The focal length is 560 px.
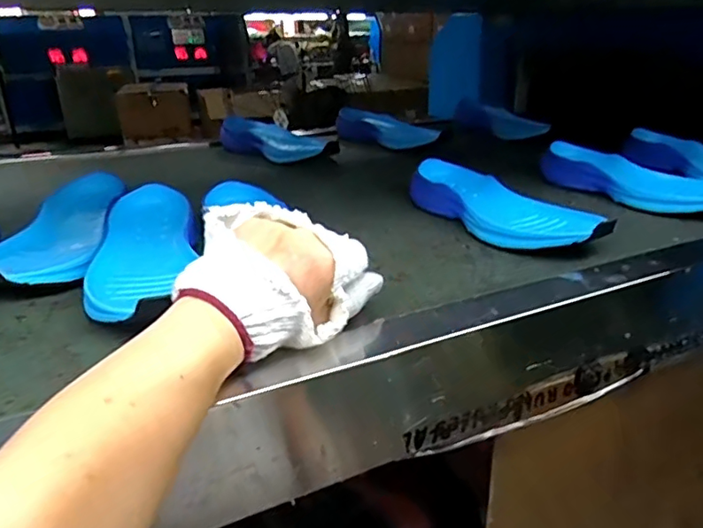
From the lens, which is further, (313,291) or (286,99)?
(286,99)

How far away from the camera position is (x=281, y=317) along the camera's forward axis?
34.8 cm

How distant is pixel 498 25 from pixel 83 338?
98.4 cm

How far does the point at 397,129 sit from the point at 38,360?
70.7 cm

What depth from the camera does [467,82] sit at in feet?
4.04

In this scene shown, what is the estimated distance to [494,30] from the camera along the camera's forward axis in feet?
3.62

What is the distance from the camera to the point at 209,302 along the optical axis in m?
0.34

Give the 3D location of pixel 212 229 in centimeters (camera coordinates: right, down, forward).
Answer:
(-9.2, -2.3, 37.4)

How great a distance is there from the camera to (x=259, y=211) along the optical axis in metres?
0.39

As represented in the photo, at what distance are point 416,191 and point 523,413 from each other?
11.74 inches

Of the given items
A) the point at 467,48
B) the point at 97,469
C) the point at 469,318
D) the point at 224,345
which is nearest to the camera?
the point at 97,469

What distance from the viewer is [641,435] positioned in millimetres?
542

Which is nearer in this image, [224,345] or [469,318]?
[224,345]

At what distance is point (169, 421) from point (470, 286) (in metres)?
0.29

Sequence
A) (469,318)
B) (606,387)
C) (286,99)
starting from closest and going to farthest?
1. (469,318)
2. (606,387)
3. (286,99)

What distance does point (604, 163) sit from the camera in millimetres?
677

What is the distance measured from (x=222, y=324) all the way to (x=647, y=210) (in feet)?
1.63

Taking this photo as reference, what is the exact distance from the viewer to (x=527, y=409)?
45.1 cm

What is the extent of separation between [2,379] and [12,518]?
17.7cm

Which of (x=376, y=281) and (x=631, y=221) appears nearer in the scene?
(x=376, y=281)

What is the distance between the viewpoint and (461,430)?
16.81 inches

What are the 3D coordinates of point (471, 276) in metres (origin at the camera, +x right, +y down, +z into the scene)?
(0.106, 0.011, 0.495)

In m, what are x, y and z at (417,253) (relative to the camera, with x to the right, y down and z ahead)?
(0.064, -0.010, 0.545)
